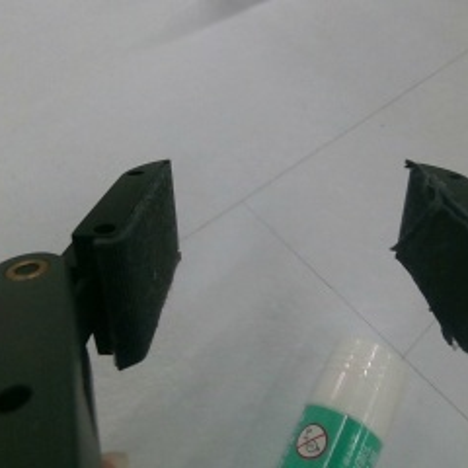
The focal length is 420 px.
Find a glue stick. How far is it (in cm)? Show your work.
Location: (350, 404)
Endpoints: (310, 397), (387, 430)
Apparent span = sqrt((387 - 310)^2 + (430 - 397)^2) = 84 px
Real span: about 2.4 cm
Distance from the camera = focal length * real span / apparent span = 420 * 2.4 / 84 = 12.0 cm
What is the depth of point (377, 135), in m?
0.22
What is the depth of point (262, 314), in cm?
16.2
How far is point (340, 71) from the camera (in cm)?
24.9
